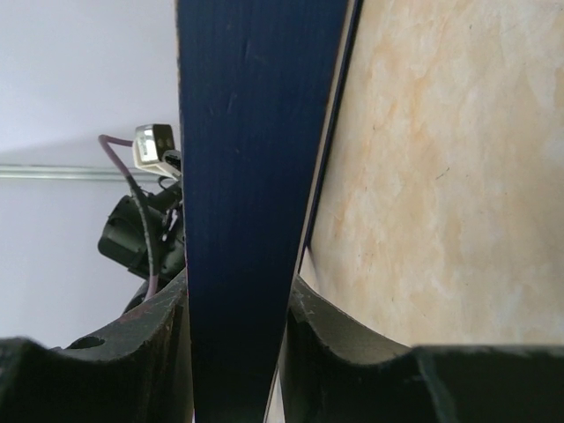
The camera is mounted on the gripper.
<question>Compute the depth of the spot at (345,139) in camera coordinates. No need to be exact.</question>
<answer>Around 36 centimeters.</answer>
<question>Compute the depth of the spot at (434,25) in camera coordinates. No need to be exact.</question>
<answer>Around 21 centimeters.</answer>
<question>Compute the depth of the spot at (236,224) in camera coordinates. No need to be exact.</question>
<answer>Around 7 centimeters.</answer>
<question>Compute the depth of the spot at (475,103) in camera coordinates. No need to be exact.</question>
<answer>Around 18 centimeters.</answer>
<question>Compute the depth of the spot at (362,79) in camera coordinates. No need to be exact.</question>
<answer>Around 32 centimeters.</answer>
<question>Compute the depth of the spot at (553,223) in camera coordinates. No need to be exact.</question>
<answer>Around 14 centimeters.</answer>
